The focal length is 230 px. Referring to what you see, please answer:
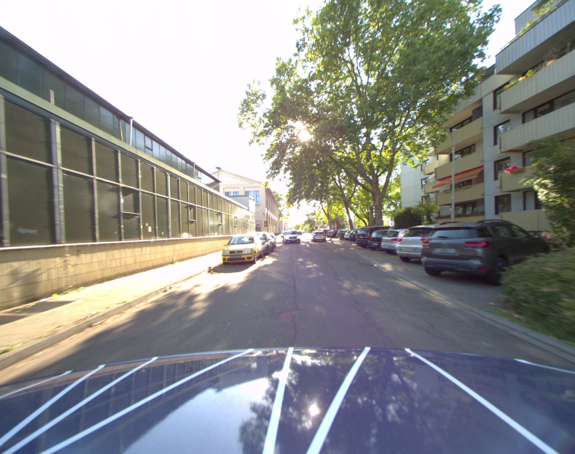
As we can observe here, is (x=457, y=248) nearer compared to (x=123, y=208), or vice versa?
(x=457, y=248)

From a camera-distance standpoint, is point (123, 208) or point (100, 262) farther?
point (123, 208)

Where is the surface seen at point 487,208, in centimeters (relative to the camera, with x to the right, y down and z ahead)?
(1645, -150, 1840)

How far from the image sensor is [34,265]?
5.04 meters

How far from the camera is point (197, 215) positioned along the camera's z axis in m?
13.9

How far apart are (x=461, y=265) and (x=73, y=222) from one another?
1019cm

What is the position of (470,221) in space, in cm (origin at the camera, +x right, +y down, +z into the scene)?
(1640, -44, 1996)

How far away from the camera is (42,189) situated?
541 centimetres

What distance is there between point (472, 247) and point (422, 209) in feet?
82.4

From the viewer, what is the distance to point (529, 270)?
4.38 metres

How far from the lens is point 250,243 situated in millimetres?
12707

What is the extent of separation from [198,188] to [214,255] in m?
4.53

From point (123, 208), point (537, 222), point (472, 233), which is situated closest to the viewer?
point (472, 233)

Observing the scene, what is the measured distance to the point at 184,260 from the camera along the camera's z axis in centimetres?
1183

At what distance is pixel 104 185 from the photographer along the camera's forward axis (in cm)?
712

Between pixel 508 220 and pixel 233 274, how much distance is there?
724 inches

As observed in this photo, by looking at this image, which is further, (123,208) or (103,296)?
(123,208)

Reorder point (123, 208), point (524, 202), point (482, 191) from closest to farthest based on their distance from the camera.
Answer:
1. point (123, 208)
2. point (524, 202)
3. point (482, 191)

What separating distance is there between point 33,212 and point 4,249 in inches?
36.7

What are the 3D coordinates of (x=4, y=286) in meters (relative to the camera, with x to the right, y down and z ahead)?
(-5.58, 1.17, 4.51)

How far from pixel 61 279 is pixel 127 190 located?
11.9 feet

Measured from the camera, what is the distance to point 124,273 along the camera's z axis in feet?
25.1

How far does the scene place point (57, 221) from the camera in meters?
5.68
